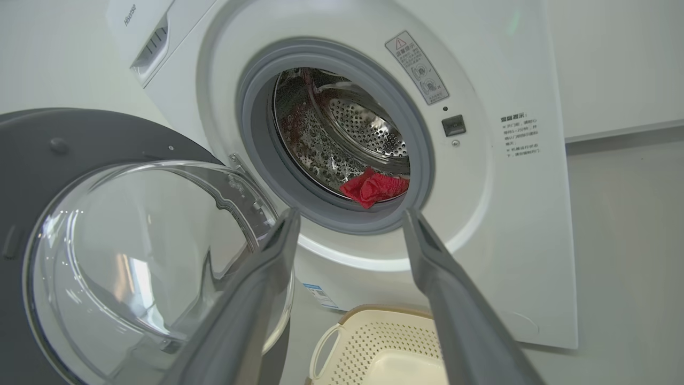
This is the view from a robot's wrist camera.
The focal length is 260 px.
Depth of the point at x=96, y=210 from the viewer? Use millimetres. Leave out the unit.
229
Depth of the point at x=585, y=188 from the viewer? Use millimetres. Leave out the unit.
666
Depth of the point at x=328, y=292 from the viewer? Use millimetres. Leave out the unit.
648
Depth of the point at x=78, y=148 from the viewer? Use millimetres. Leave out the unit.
255
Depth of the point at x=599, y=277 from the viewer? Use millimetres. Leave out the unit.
491
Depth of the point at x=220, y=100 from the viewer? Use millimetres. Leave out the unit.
413
